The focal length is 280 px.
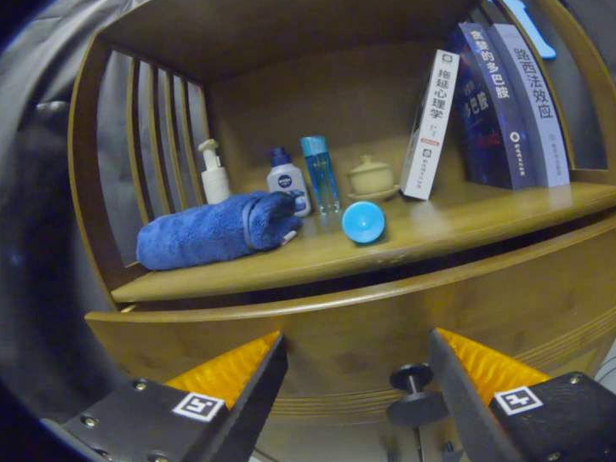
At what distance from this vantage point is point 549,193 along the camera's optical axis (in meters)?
0.196

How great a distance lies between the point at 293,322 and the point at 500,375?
10.8 centimetres

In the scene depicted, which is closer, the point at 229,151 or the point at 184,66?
the point at 184,66

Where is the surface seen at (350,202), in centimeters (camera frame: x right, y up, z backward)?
(7.3, 5.7, -47.3)

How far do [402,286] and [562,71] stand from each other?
85.9cm

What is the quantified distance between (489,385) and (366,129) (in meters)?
0.506

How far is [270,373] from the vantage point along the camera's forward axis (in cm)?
11.3

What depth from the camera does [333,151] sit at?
504 mm

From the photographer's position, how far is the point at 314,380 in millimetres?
152

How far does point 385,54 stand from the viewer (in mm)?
441

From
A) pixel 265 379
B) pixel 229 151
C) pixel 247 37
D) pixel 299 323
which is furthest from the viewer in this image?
pixel 229 151

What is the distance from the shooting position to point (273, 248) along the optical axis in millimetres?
260

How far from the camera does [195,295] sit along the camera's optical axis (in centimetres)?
20.4

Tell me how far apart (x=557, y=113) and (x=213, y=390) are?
41.4 cm

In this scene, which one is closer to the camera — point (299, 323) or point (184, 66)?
point (299, 323)

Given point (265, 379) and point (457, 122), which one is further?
point (457, 122)

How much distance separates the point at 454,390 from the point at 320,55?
0.618m

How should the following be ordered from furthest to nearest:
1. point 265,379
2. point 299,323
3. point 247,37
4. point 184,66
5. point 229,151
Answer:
1. point 229,151
2. point 184,66
3. point 247,37
4. point 299,323
5. point 265,379

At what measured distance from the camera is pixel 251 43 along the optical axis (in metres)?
0.381

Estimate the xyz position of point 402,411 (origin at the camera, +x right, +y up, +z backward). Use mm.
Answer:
(44, -111, -112)

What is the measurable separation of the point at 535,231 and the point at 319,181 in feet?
1.112

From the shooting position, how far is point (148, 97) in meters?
0.321

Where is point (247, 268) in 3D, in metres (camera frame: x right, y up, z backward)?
(-0.049, -0.033, -0.215)
